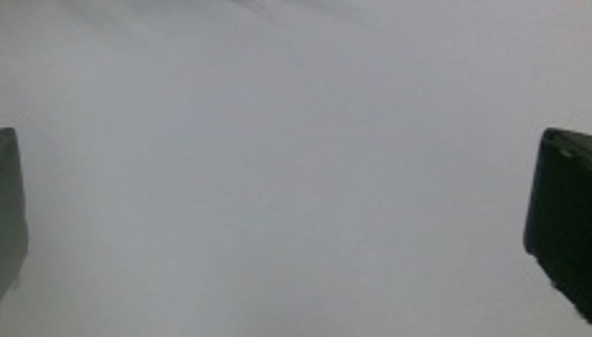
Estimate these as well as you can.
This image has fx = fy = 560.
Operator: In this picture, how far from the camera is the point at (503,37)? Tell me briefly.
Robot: The estimated depth of the point at (503,37) from the camera is 36.6cm.
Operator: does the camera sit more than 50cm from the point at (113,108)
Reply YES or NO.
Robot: NO
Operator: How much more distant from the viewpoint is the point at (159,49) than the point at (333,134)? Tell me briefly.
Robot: The range offset of the point at (159,49) beyond the point at (333,134) is 6.5cm.
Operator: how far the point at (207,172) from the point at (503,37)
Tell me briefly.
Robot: The actual distance between the point at (207,172) and the point at (503,37) is close to 21.8cm.
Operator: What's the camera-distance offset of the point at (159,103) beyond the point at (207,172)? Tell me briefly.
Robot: Along the optical axis, the point at (159,103) is offset behind the point at (207,172) by 4.2cm.
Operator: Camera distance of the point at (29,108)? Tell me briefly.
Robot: From the viewpoint of this photo, the point at (29,108) is 30.7cm away.
